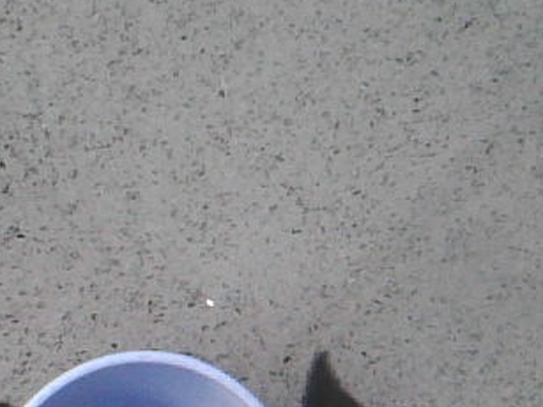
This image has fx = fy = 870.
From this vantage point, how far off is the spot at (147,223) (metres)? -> around 0.352 m
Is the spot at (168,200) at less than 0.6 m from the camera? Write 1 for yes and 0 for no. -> 1
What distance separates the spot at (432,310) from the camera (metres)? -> around 0.356 m
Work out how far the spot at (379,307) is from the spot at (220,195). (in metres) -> around 0.078 m
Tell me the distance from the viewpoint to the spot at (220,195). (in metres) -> around 0.362 m
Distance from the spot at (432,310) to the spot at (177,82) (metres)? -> around 0.143 m
